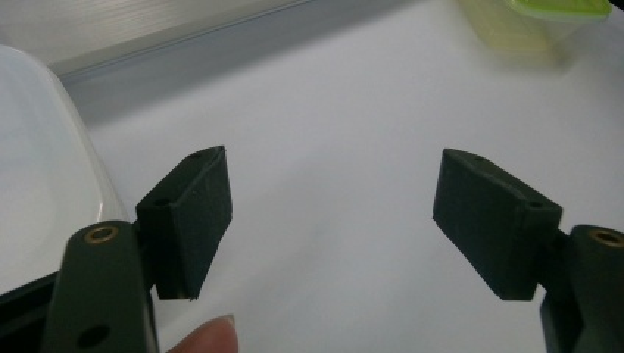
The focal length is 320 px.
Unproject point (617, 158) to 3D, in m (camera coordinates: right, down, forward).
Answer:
(0.261, -0.015, 0.269)

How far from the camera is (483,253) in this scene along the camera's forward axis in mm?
86

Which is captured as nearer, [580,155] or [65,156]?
[65,156]

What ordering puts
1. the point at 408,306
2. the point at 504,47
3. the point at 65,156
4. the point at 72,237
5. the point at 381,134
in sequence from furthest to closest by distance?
the point at 504,47
the point at 381,134
the point at 408,306
the point at 65,156
the point at 72,237

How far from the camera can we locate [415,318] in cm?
17.0

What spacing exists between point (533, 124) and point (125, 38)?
319mm

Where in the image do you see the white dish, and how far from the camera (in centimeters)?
(37, 161), 10.9 centimeters

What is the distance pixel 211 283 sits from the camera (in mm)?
158

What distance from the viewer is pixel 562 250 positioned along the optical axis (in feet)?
0.230

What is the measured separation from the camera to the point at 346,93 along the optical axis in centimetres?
24.3

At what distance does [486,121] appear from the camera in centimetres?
25.9

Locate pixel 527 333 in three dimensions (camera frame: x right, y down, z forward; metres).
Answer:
(0.123, 0.089, 0.179)

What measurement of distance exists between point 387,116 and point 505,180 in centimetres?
16.3

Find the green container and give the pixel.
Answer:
(530, 22)

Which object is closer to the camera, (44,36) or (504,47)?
(44,36)

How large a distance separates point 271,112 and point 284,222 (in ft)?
0.264

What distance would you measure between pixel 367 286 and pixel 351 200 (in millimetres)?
51

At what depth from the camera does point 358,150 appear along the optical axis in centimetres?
21.8

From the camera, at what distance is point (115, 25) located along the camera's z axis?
0.685 feet
